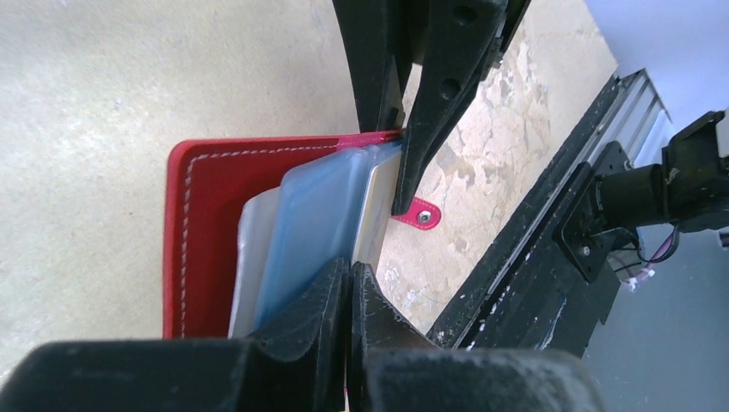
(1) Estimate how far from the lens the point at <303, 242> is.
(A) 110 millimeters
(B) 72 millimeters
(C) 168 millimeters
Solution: (A) 110 millimeters
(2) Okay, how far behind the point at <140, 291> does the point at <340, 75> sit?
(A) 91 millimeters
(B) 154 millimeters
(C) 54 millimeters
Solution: (A) 91 millimeters
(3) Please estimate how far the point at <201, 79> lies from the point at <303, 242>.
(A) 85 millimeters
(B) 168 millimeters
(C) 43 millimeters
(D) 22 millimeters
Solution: (B) 168 millimeters
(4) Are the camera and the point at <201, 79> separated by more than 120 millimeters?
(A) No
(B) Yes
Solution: (B) Yes
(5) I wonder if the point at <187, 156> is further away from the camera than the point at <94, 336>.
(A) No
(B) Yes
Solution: (A) No
